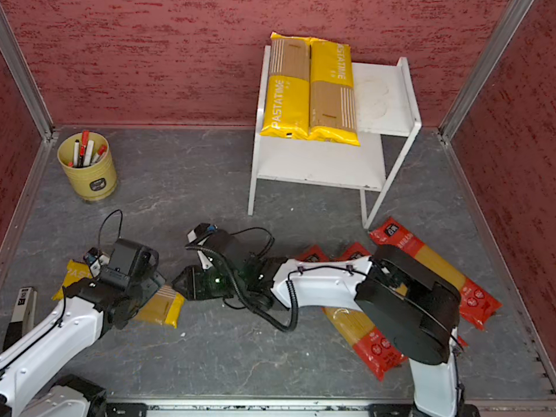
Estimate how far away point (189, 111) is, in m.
1.221
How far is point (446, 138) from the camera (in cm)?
126.8
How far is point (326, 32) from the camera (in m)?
1.012
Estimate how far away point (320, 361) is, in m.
0.830
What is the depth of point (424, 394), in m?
0.620
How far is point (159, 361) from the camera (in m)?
0.827
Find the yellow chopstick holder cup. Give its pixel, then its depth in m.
(86, 159), 1.021 m
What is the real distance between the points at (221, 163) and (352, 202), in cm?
35.9
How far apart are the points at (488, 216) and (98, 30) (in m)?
1.096
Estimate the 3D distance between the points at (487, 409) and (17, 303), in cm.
93.7
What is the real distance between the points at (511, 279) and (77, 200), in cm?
107.0
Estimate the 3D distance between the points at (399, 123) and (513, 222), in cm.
46.9
